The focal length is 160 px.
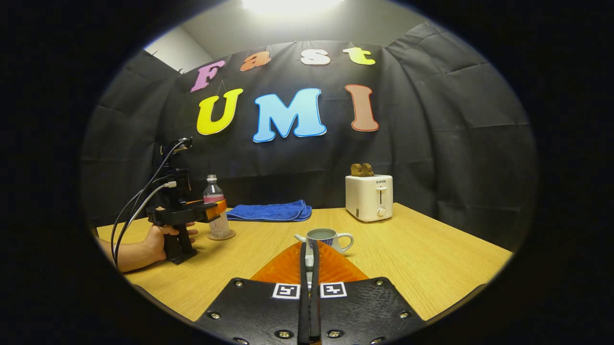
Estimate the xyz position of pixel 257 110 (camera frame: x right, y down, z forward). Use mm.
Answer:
(-255, -378, 681)

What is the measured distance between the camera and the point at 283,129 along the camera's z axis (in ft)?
2.232

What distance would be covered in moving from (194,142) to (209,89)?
0.425 meters

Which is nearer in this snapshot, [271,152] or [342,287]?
[342,287]

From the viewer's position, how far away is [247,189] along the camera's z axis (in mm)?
697

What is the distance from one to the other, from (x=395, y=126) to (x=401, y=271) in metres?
0.759

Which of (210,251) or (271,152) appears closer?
(210,251)

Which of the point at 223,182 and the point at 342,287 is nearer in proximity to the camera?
the point at 342,287

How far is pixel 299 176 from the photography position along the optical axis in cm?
68.5

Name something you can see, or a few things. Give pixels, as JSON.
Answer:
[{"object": "lid", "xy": [309, 261]}, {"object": "teapot", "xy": [326, 238]}]

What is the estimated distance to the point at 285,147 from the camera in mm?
682

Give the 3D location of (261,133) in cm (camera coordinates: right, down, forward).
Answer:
(-21.9, -23.0, 68.1)

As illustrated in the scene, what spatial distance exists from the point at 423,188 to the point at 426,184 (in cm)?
2.6

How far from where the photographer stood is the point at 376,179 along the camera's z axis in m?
0.438

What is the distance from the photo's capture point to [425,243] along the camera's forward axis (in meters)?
0.247

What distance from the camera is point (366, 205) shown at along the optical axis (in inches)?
17.70

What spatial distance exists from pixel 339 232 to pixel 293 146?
1.517 feet

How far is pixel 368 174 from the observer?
0.516 meters
